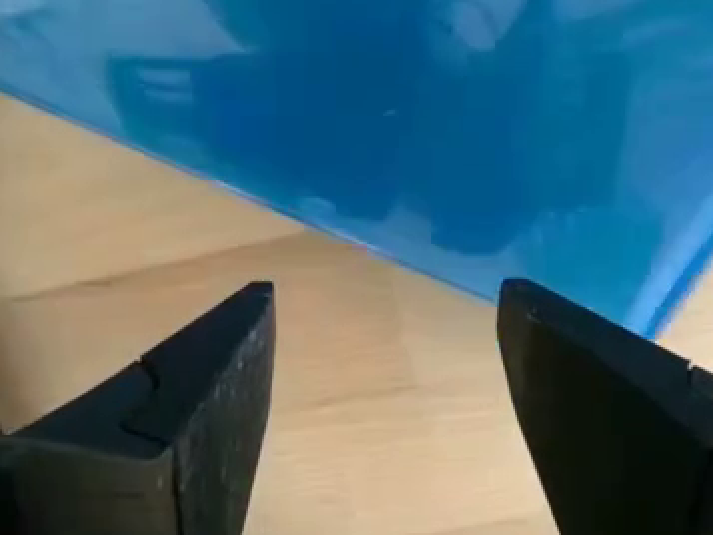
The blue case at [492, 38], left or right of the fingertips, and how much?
28 millimeters to the right.
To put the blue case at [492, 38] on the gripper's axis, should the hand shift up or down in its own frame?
Up.
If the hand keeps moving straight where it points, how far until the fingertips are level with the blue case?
Roughly 44 millimeters.
